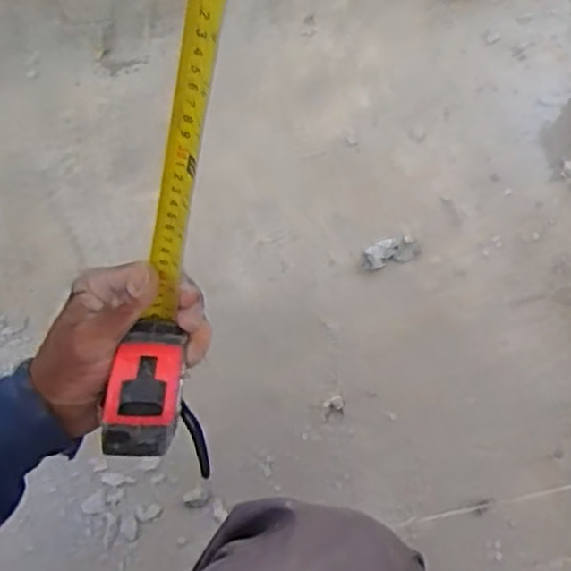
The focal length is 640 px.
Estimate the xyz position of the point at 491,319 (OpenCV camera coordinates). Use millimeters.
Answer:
(263, 43, 798)

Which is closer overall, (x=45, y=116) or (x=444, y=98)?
(x=444, y=98)

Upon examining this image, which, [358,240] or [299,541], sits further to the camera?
[358,240]

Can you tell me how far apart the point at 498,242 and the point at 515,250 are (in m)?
0.026

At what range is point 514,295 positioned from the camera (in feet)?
2.648

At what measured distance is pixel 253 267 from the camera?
89.8cm

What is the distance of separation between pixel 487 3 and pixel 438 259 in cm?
63.1

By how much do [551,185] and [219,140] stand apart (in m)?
0.525

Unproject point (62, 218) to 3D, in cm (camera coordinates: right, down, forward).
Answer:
(-31.9, -10.7, 101.3)

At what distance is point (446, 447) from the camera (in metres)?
0.735

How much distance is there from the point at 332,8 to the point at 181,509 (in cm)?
91.7

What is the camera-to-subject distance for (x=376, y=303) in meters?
0.836

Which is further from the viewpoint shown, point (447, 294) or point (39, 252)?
point (39, 252)

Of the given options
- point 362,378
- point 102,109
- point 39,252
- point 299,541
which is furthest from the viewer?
point 102,109

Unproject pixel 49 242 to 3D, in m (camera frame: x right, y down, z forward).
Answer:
(-0.325, -0.072, 0.988)

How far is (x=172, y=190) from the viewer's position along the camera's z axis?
0.362 meters

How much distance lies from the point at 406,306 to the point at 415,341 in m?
0.049

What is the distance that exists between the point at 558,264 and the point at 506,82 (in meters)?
0.373

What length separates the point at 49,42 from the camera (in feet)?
4.057

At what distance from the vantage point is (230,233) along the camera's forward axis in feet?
3.049

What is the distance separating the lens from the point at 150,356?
0.428 meters

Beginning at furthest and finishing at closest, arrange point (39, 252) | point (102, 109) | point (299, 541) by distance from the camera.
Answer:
point (102, 109) > point (39, 252) > point (299, 541)

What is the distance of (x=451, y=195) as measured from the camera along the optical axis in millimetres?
891
